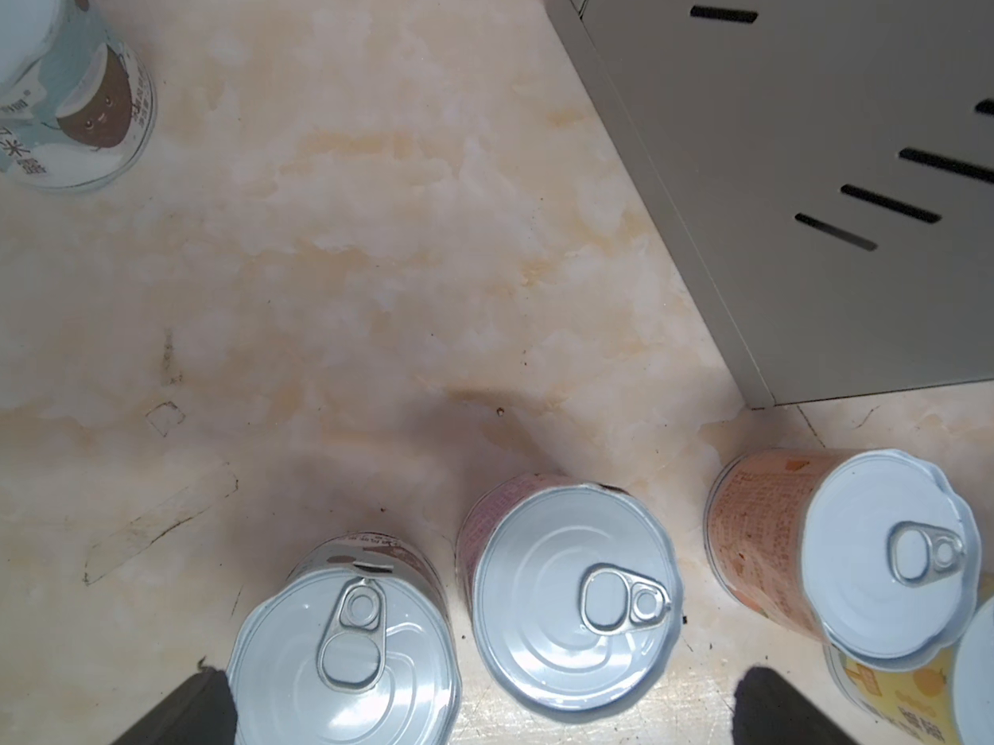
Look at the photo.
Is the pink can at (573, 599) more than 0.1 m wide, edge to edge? no
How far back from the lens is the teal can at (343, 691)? 0.169 m or so.
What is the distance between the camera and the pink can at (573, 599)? I'd estimate 0.181 m.
